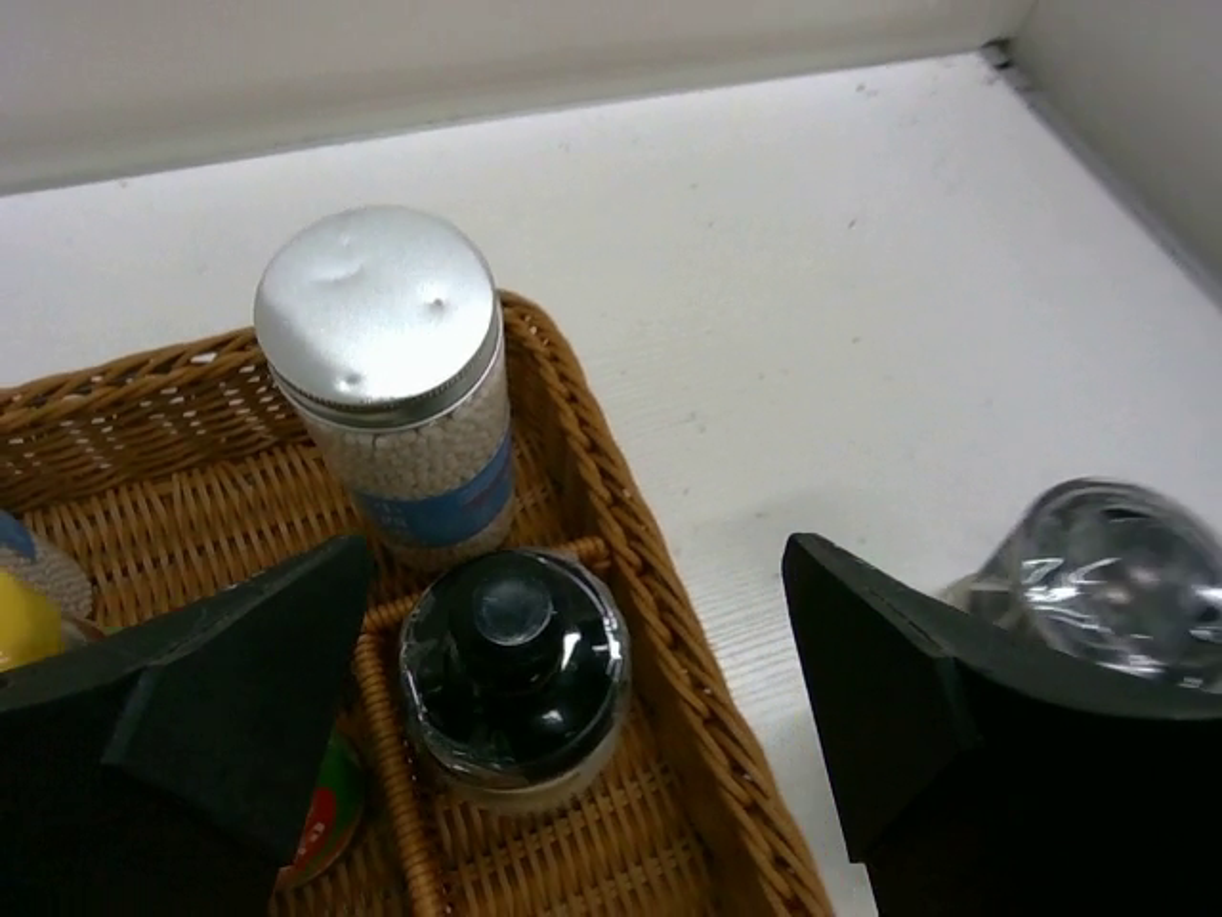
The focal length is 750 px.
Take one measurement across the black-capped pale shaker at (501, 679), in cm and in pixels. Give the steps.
Actual size ≈ 5.7 cm
Opposite edges: (400, 679), (629, 679)
Size in pixels = 629 − 400 = 229 px
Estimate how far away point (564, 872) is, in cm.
25.6
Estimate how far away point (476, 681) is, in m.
0.168
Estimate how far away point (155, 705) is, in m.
0.080
